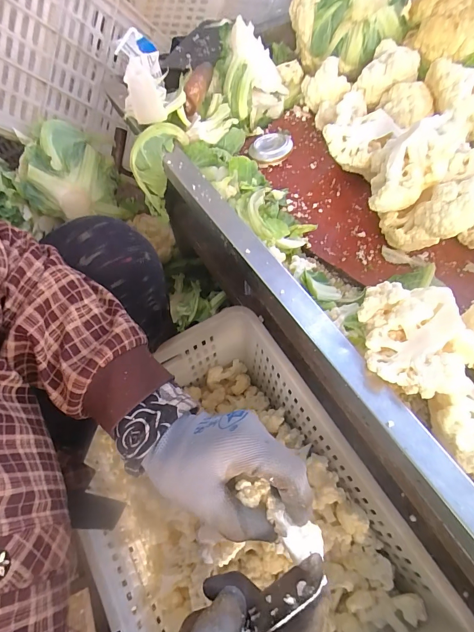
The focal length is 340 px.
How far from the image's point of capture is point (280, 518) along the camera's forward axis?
0.224 metres

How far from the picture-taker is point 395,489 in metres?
0.436

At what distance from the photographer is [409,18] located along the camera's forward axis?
1.729 feet

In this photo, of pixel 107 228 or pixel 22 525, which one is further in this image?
pixel 107 228

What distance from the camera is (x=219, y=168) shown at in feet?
1.631

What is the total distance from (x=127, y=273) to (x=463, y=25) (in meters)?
0.571

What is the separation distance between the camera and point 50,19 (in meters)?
0.567

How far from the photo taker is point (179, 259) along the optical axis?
0.881 m

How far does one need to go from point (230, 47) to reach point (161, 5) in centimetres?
52.5

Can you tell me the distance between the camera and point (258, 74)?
538 millimetres

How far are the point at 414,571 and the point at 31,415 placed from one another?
1.611ft

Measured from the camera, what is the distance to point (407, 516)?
0.432 metres

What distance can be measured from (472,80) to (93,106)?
0.599 metres

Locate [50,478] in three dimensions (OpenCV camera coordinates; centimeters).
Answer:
(-14.6, 12.7, 24.9)

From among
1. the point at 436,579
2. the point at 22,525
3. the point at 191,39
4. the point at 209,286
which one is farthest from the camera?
the point at 209,286

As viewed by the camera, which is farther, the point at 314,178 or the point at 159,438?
the point at 314,178

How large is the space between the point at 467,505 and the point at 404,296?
0.548 ft

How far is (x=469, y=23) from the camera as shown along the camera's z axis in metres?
0.501

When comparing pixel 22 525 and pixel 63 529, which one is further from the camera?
pixel 63 529

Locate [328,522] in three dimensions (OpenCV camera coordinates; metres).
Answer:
(0.132, 0.306, 0.482)

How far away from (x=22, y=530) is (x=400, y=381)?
0.996 feet

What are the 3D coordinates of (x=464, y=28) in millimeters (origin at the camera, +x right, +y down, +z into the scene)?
(311, -391, 505)

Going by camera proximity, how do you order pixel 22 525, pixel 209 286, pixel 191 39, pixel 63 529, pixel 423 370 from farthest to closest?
pixel 209 286
pixel 191 39
pixel 423 370
pixel 63 529
pixel 22 525
